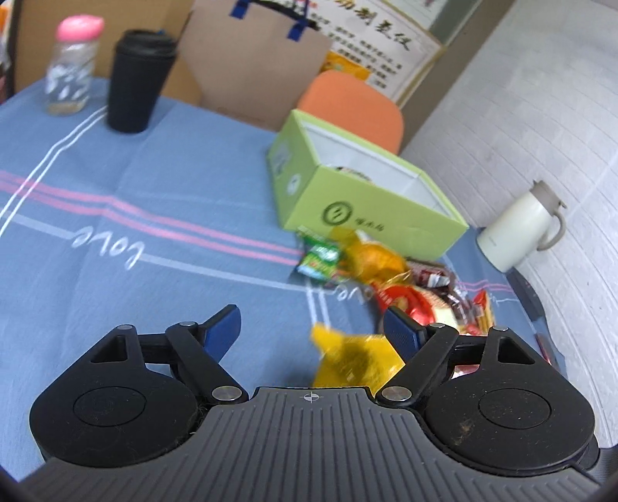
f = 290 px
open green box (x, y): [370, 200]
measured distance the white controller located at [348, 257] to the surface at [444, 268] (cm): no white controller in view
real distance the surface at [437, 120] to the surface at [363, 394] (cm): 130.2
